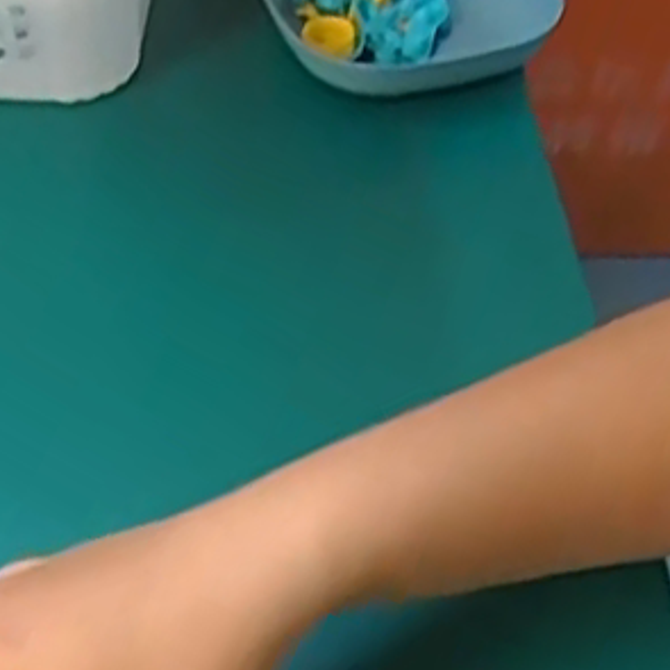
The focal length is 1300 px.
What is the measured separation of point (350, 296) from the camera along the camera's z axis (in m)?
0.701

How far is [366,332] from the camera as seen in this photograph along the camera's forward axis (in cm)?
72.0

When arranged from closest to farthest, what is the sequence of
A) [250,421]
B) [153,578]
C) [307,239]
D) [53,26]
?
[153,578]
[53,26]
[307,239]
[250,421]

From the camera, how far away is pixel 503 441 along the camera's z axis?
0.377m

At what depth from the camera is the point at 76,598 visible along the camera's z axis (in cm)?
33.0

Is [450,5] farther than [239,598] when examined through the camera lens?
Yes

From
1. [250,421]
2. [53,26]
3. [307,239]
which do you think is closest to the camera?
[53,26]

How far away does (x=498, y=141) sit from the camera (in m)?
0.628

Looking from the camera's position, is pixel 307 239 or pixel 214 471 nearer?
pixel 307 239

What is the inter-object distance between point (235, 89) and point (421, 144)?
99mm

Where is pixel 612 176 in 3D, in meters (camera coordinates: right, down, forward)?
(0.325, -0.186, 1.540)

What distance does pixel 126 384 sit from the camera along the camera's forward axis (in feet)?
2.495

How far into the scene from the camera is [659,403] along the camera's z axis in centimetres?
39.5

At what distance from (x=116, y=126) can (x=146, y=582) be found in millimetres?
361

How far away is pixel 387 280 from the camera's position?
690 millimetres

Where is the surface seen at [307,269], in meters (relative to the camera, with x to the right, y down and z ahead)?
(-0.015, -0.035, 0.691)

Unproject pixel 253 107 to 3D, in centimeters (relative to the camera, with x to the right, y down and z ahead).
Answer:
(-4.1, -11.2, 64.8)

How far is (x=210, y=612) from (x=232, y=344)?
0.418 meters

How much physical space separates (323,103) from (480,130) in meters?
0.077

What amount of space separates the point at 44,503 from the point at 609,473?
49.5 cm

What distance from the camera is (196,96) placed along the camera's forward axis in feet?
2.152

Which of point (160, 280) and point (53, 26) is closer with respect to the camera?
point (53, 26)

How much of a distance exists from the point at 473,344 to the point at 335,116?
0.160m
